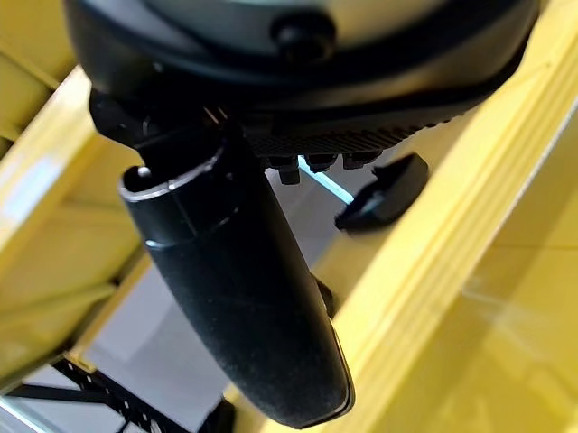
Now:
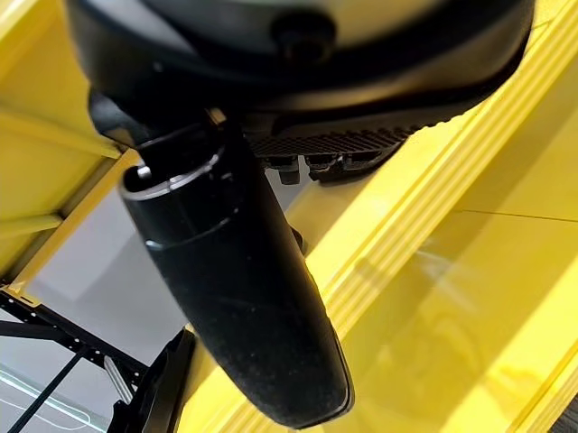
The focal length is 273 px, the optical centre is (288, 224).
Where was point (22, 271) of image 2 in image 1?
[80, 338]
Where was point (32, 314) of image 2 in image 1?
[89, 379]
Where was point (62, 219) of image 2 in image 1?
[116, 286]
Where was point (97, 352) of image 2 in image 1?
[145, 416]
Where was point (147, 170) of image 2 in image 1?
on the gripper
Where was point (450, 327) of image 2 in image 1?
[513, 380]
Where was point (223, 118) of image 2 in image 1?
on the gripper
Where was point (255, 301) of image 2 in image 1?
on the gripper
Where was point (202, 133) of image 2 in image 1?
on the gripper
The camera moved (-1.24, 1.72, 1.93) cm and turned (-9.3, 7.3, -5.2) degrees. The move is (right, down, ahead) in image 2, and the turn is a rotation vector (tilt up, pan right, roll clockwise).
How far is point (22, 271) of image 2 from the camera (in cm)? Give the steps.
In image 1: (80, 338)
Lens distortion: small
Without the rotation = (80, 338) rotated by (9.3, -7.3, 5.2) degrees = (23, 277)
Disparity in y = 277 - 271 = 6 px, too small to triangulate
Depth ≈ 62.6 cm
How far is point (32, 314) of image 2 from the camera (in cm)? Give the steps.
In image 1: (89, 379)
Lens distortion: small
Without the rotation = (89, 379) rotated by (9.3, -7.3, 5.2) degrees = (36, 318)
Disparity in x = 36 - 32 = 4 px, too small to triangulate
Depth ≈ 65.9 cm
